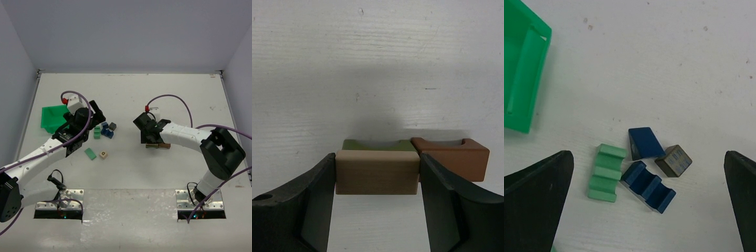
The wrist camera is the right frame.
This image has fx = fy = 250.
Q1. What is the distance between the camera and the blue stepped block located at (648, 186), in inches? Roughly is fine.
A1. 11in

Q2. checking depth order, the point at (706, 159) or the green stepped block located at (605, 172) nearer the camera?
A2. the green stepped block located at (605, 172)

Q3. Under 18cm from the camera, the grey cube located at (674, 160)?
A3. nope

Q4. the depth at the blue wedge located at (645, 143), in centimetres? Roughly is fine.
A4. 30cm

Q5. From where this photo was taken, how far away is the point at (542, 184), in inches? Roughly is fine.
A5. 5in

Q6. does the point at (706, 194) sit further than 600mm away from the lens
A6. nope

